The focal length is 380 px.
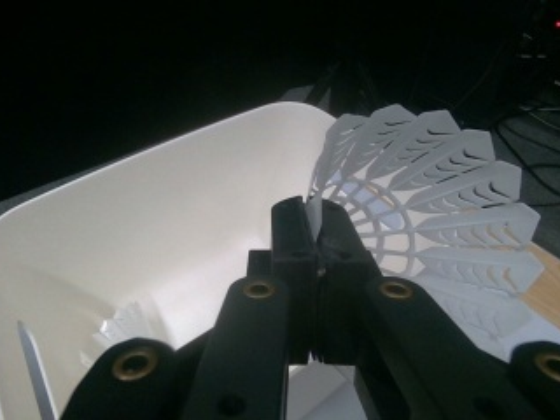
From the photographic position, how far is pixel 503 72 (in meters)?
1.332

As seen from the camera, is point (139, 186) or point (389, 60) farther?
point (389, 60)

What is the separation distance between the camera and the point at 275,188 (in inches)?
14.80

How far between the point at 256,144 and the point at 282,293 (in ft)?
0.892

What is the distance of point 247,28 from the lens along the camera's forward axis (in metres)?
1.301

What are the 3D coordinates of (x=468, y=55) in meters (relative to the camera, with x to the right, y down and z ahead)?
(0.632, -0.521, 1.294)

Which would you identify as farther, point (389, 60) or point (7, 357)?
point (389, 60)

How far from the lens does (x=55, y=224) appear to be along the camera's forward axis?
0.255 meters

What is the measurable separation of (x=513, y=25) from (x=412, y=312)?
1421mm

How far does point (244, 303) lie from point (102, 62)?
1238 millimetres

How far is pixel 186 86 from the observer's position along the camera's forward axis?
131.0 cm

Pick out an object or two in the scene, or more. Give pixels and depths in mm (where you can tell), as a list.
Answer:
- white bin (160, 191): 298 mm
- white plastic shuttlecock (438, 202)

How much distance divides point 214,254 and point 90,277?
0.116m

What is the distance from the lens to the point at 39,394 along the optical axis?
19.4 centimetres

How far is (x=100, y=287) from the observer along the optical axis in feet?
1.035

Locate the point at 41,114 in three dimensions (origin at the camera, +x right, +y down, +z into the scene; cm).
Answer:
(-70.7, -28.2, 109.4)

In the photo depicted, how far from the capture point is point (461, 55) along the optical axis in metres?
1.307

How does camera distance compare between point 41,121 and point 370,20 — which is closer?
point 41,121
